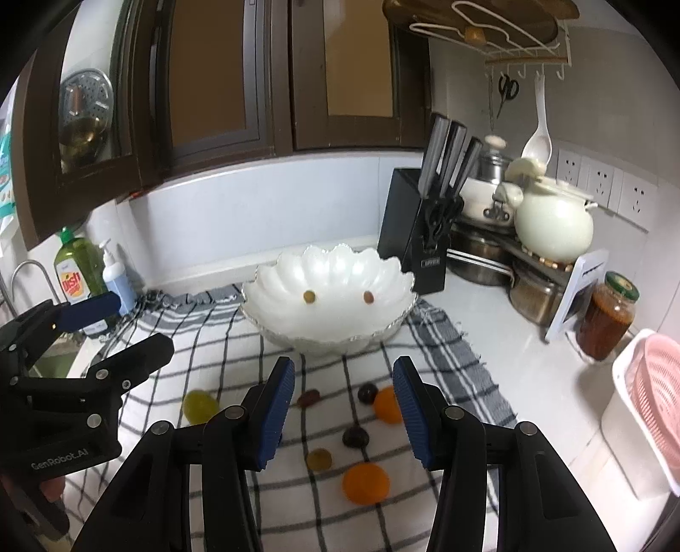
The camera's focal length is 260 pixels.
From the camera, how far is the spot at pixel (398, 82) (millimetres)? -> Approximately 484 millimetres.
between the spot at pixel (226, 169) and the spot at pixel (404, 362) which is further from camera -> That would be the spot at pixel (226, 169).
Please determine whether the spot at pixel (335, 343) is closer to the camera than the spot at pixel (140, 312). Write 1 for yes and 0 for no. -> 1
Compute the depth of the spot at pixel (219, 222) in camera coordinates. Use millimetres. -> Approximately 487 millimetres.
